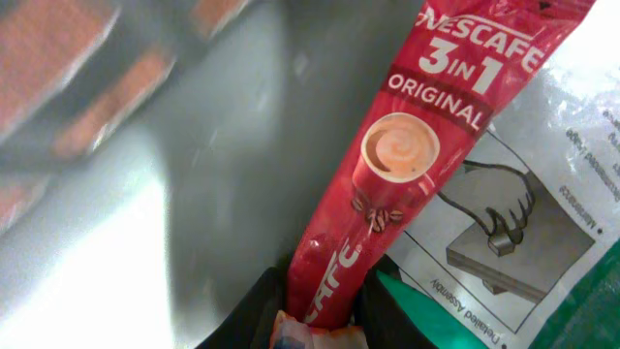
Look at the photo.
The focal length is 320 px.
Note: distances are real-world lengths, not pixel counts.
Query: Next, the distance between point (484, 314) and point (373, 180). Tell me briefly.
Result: I'd say 69 millimetres.
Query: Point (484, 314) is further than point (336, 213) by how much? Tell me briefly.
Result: Depth difference is 26 millimetres.
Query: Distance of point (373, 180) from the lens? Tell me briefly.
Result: It's roughly 71 millimetres from the lens.
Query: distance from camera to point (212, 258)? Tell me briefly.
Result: Somewhere near 98 millimetres.
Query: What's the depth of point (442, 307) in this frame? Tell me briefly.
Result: That's 102 millimetres.
